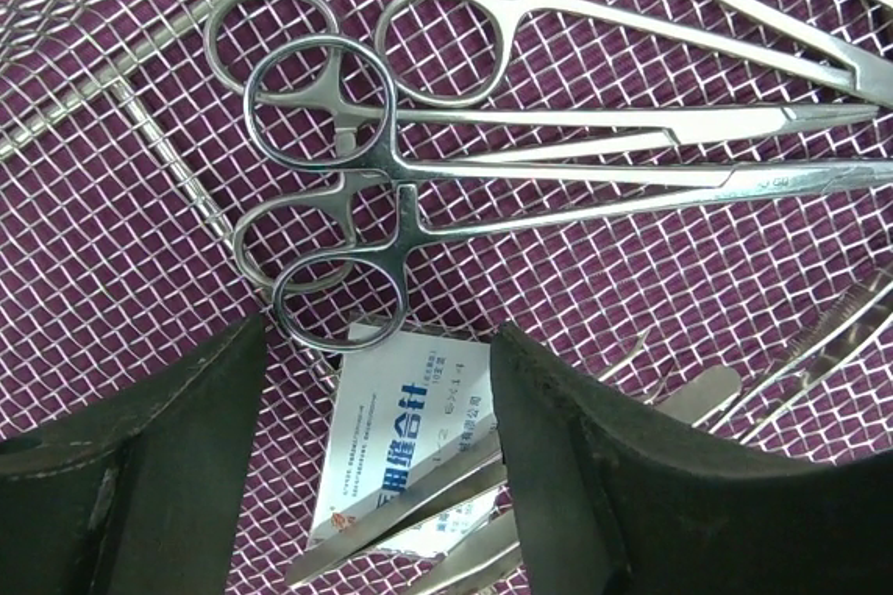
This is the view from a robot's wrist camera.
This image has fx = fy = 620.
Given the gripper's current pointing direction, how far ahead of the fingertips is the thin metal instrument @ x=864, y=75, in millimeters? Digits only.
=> 29
